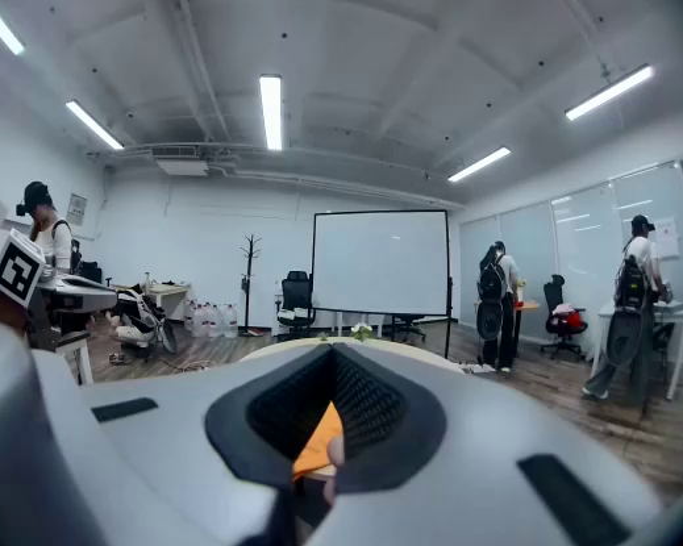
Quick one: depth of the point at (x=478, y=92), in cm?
Close to 188.1 centimetres.

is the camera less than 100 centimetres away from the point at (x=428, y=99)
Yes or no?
No.

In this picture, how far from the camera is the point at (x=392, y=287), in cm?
Estimated at 166.0 centimetres.

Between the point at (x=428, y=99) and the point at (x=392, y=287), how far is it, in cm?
Around 297.2 centimetres.

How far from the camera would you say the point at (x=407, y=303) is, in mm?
1636 millimetres or so.

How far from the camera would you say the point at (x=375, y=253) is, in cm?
It's roughly 169.0 centimetres from the lens.

